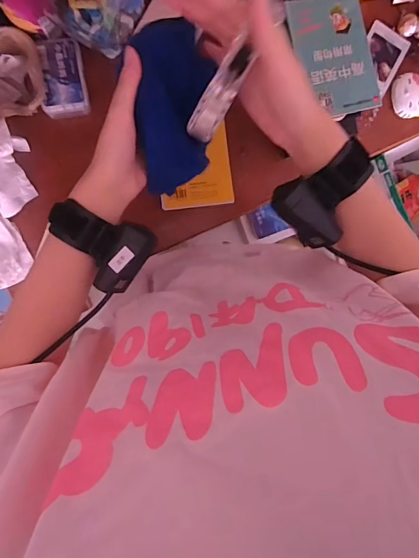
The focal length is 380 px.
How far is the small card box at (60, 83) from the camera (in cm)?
50.8
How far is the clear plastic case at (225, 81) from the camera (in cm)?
31.6
